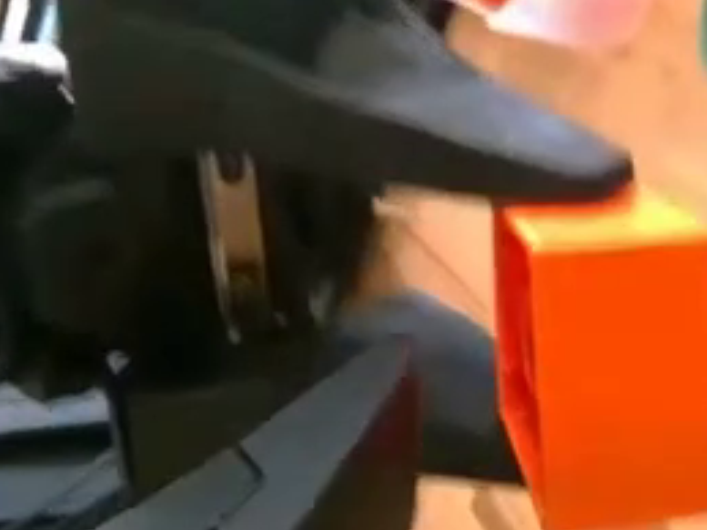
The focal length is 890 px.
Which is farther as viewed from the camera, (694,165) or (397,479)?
(694,165)

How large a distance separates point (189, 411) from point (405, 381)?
0.085m

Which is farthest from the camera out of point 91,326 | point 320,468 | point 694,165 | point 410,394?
point 694,165

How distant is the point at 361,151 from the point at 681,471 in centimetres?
6.3

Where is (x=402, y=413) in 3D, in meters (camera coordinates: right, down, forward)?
(0.005, 0.015, 0.092)

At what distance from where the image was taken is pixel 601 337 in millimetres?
102

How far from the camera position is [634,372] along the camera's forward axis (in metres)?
0.102

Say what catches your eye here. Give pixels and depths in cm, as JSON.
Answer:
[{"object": "block", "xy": [612, 370], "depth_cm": 10.2}]

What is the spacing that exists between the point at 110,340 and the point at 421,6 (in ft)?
1.646

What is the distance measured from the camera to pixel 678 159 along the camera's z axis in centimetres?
41.0

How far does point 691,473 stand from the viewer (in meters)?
0.106

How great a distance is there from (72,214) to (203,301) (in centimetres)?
2.9

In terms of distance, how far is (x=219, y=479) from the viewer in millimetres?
72

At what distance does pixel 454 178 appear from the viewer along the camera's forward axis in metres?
0.123

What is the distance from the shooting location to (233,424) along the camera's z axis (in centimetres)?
16.8

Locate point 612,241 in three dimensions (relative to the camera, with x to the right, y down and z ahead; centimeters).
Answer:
(3.0, -0.3, 10.0)

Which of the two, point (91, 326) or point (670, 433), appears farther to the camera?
point (91, 326)

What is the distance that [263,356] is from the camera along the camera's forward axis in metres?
0.172
